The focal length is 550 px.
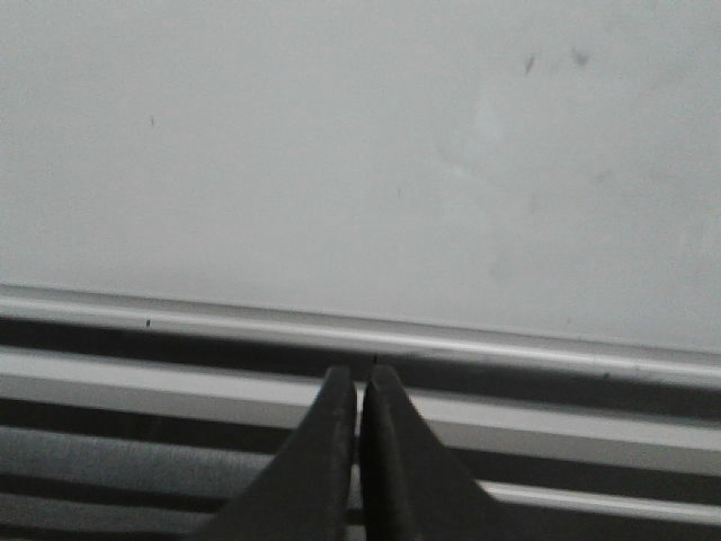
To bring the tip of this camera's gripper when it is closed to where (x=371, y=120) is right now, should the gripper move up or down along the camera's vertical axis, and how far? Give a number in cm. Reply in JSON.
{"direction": "up", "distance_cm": 8.6}

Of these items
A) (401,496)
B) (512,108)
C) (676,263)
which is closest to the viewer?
(401,496)

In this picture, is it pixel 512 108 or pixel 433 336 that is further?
pixel 433 336

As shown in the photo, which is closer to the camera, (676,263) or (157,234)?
(676,263)

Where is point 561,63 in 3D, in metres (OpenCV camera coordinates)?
(0.076, -0.070, 0.212)

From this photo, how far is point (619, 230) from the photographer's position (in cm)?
24.2

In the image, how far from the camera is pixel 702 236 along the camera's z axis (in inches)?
9.38

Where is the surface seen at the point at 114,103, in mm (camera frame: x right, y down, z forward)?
(-106, -62, 241)

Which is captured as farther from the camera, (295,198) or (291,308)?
(291,308)

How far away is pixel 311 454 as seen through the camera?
0.078 meters

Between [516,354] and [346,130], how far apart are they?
13.8 centimetres

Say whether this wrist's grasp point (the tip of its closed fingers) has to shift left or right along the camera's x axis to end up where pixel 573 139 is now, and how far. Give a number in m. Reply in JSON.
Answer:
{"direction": "right", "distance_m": 0.086}

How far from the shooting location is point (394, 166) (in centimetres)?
24.0

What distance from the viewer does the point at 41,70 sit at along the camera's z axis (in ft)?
0.779

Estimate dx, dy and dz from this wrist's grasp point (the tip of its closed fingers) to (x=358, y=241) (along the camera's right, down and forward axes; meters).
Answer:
(-0.001, -0.036, 0.145)

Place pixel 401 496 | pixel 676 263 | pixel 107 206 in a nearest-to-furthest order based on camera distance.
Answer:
1. pixel 401 496
2. pixel 676 263
3. pixel 107 206

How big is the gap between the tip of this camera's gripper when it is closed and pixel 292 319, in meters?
0.172

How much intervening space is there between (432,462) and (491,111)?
0.174 meters

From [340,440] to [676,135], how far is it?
0.655ft

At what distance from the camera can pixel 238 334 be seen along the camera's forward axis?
0.283m

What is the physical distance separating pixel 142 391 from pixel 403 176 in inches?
6.23

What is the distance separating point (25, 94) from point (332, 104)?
0.135 metres

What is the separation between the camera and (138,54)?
23.0 cm

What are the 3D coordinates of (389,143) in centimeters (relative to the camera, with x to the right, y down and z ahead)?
(1.2, -4.4, 23.6)

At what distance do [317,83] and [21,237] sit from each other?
173mm

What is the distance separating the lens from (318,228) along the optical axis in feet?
0.853

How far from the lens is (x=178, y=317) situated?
0.282m
